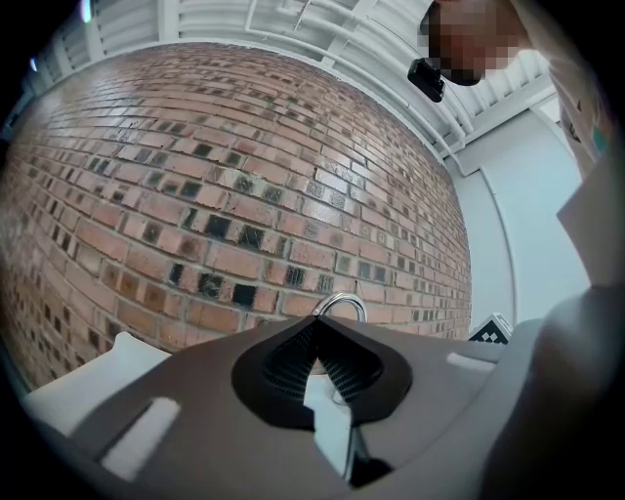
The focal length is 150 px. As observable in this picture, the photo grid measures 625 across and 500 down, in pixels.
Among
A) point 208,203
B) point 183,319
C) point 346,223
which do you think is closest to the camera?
point 183,319

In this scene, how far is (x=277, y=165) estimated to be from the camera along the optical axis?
36.7cm

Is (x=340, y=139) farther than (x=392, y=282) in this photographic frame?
Yes

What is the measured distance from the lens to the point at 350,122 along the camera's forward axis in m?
0.557

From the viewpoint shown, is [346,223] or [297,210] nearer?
[297,210]

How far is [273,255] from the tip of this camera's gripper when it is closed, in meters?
0.235

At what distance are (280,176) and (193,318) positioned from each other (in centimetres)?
39.0

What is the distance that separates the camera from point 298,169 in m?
0.390

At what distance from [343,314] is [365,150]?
63.7 cm

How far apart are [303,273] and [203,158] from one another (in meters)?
0.389

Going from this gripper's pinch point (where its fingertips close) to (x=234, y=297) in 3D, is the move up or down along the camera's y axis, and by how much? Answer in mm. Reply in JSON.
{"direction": "down", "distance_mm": 47}

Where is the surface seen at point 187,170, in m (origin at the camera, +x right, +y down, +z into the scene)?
(-0.307, -0.190, 0.268)

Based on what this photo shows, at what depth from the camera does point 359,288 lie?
397 millimetres

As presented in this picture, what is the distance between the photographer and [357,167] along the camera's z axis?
49.5cm

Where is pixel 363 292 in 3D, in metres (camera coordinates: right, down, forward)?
(0.144, 0.127, 0.399)

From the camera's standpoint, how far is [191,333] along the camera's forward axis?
22.1 cm

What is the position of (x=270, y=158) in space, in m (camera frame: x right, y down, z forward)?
(-0.119, -0.248, 0.361)

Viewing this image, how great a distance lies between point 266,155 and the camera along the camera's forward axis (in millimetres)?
359

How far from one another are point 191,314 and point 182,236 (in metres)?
0.162

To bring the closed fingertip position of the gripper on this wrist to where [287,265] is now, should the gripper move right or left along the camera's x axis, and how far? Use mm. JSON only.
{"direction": "left", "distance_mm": 66}

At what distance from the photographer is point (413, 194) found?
2.087ft

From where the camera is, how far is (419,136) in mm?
1042

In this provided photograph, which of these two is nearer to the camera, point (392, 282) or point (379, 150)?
point (392, 282)

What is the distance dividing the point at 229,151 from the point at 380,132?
2.605ft

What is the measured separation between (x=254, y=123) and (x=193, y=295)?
506mm

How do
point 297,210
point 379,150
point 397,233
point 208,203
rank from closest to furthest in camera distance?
1. point 208,203
2. point 297,210
3. point 397,233
4. point 379,150

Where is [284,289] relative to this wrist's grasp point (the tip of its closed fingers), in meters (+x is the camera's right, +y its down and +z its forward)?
(-0.071, 0.038, 0.206)
